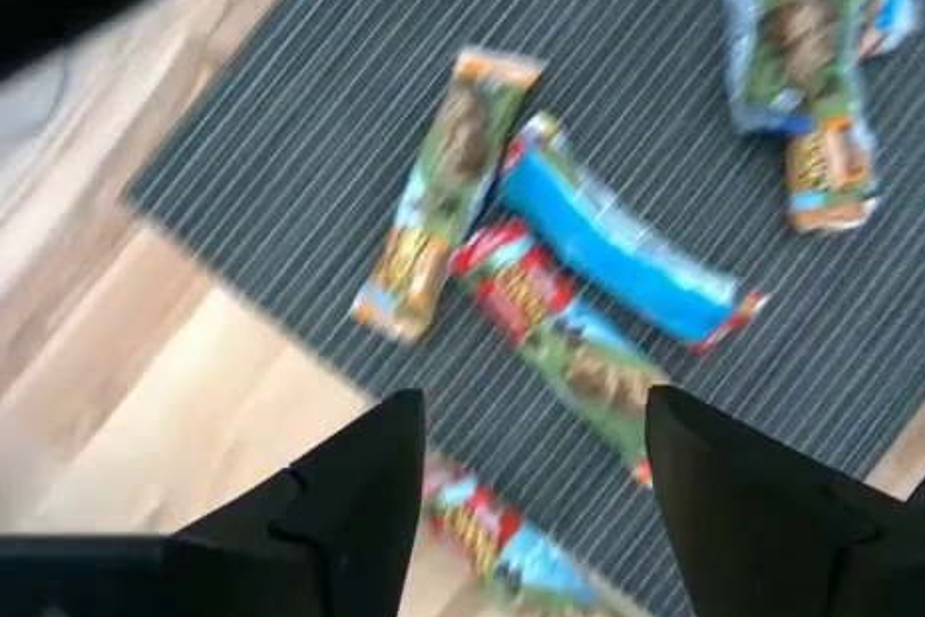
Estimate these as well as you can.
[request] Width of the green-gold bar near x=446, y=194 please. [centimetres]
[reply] 3.4 cm
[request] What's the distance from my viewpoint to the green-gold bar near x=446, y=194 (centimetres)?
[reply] 27.9 cm
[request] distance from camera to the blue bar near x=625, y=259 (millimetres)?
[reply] 283 mm
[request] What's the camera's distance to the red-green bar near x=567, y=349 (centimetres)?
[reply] 28.5 cm
